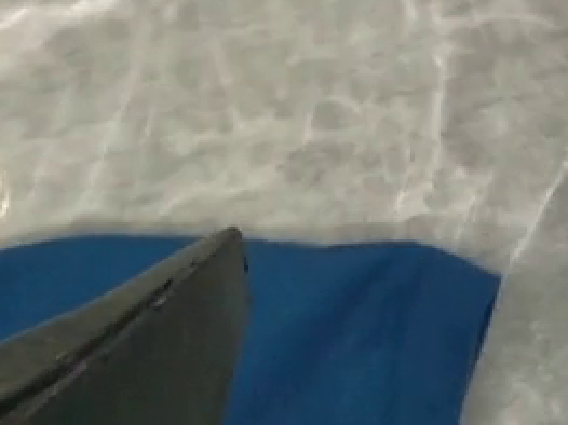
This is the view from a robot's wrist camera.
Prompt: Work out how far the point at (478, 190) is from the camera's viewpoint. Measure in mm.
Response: 317 mm

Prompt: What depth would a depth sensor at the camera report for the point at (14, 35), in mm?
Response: 306 mm

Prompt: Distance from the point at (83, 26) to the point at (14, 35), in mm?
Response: 22 mm

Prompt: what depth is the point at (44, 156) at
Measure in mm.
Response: 307 mm

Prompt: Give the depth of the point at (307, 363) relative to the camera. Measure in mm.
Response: 299 mm

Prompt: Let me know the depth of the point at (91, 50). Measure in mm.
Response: 308 mm

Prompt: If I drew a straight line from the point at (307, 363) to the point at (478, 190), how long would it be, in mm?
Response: 89 mm

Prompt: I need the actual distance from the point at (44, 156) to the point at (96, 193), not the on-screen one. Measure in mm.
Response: 21 mm

